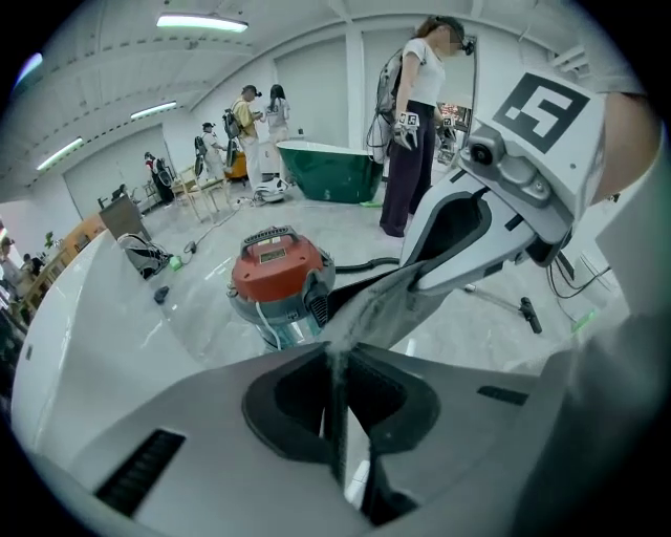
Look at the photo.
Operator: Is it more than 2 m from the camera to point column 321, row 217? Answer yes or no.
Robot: no
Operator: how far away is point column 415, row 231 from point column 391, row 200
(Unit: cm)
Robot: It's about 108.6 cm.
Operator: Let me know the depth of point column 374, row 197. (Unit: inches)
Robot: Around 69.2 in.
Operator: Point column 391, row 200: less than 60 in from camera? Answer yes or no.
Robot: yes
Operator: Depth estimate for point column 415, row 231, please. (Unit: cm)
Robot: Its depth is about 13.3 cm.
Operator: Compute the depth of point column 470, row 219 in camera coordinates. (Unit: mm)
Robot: Roughly 116 mm.
